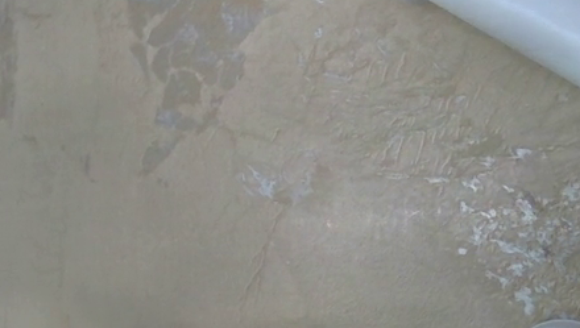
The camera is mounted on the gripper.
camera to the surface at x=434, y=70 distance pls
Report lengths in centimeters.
21.2
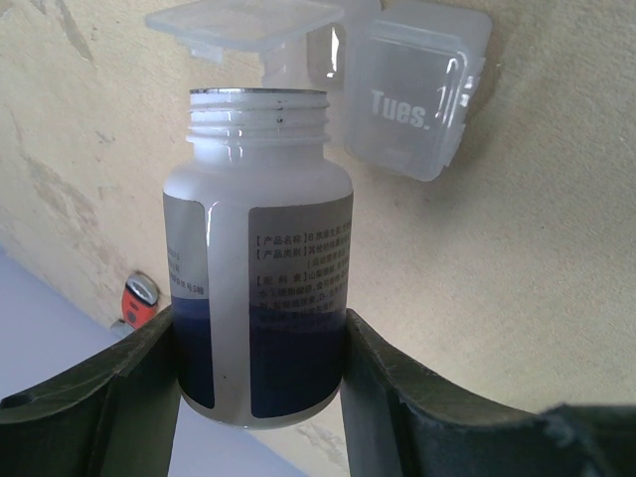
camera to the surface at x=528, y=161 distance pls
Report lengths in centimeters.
12.8
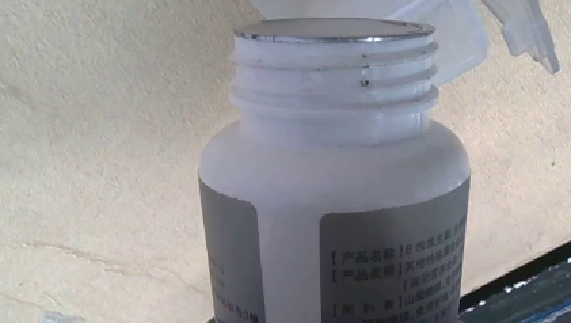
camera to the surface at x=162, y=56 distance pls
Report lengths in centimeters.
16.3
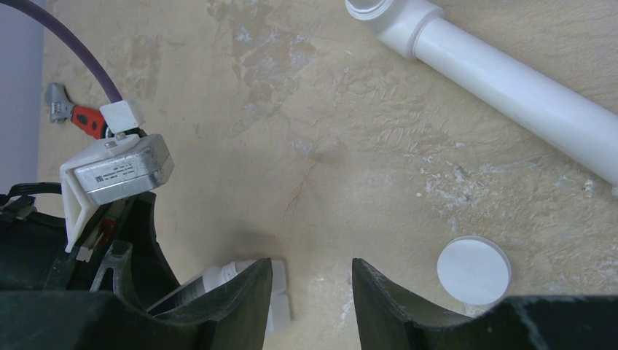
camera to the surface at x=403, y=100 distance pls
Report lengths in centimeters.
22.0
